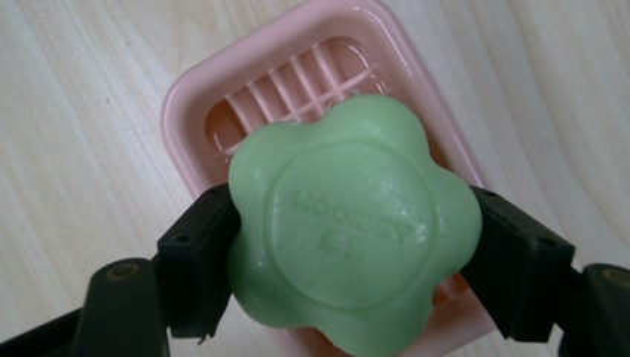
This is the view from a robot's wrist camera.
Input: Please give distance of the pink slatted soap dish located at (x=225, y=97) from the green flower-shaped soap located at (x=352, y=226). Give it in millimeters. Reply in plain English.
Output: Estimated: 67 mm.
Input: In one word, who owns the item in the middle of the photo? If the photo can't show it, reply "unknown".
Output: Unknown
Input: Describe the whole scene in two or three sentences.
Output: A black two-fingered gripper is positioned around a green, flower-shaped soap with embossed lettering. Beneath the soap is a pink soap dish with slats, resting on a pale wood-grain surface.
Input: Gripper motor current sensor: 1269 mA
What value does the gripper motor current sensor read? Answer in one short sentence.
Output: The gripper motor current sensor reads 1269 mA.
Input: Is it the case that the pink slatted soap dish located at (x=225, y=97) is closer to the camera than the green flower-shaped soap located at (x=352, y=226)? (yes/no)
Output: No.
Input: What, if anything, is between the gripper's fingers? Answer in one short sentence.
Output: A green, flower-shaped bar of soap is between the fingers.
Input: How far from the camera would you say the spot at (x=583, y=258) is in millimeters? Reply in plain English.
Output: Around 132 mm.
